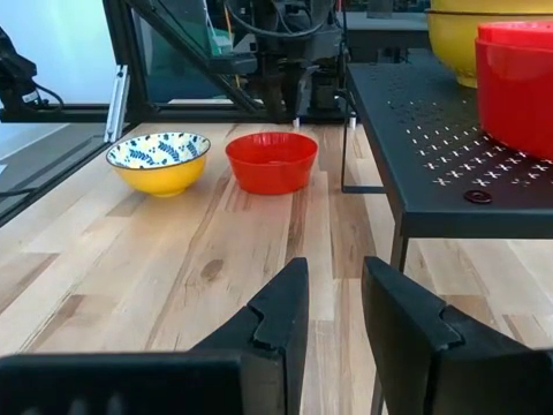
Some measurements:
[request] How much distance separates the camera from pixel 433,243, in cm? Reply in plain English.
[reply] 36.6 cm or so.
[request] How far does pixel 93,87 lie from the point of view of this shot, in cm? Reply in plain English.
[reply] Approximately 257.9 cm.
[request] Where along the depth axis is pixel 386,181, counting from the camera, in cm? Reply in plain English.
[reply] Roughly 15.9 cm.
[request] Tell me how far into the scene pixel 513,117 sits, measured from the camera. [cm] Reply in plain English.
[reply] Depth: 16.1 cm.
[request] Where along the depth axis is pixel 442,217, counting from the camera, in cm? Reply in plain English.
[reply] Estimated at 12.8 cm.
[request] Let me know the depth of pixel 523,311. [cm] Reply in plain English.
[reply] Roughly 28.1 cm.
